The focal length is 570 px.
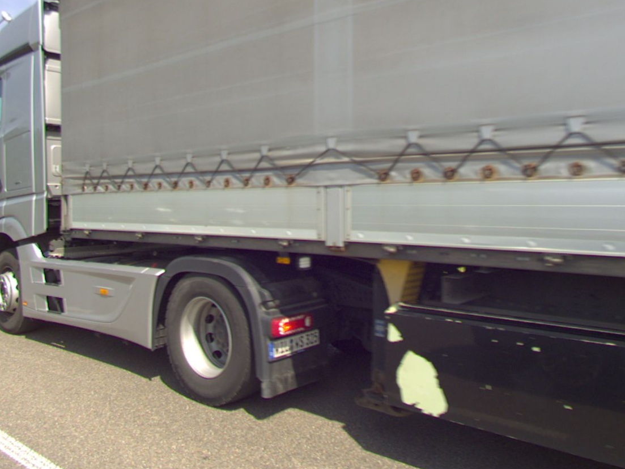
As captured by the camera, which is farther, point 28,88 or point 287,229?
point 28,88

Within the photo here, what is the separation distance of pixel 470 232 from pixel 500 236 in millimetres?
144

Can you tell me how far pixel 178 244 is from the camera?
551 centimetres

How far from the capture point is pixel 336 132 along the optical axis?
325 centimetres

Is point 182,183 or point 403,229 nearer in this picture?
point 403,229

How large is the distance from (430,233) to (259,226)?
1215 millimetres

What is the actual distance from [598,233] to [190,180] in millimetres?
4174

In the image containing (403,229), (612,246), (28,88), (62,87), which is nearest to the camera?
(612,246)

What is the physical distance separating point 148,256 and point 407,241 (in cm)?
328

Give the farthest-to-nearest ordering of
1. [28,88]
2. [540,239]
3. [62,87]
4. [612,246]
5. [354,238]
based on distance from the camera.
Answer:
[28,88] → [62,87] → [354,238] → [540,239] → [612,246]

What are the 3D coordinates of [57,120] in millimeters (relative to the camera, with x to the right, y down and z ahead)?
(-2537, -1101, 5539)

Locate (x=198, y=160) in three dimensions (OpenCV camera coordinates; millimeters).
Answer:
(-1215, -766, 5936)

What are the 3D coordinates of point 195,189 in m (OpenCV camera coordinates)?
(-1.21, -0.45, 5.79)

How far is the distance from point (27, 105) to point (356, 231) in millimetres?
4711

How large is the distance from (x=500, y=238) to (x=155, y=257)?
153 inches

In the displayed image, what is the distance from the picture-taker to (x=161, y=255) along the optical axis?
18.3ft

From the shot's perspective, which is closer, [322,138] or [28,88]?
[322,138]

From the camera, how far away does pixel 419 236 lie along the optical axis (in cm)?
289

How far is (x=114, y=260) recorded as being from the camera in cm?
638

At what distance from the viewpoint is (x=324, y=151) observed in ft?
10.9

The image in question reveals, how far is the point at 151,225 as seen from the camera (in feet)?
14.7

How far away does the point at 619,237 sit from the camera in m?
2.36

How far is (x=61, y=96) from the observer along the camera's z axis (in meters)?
5.47
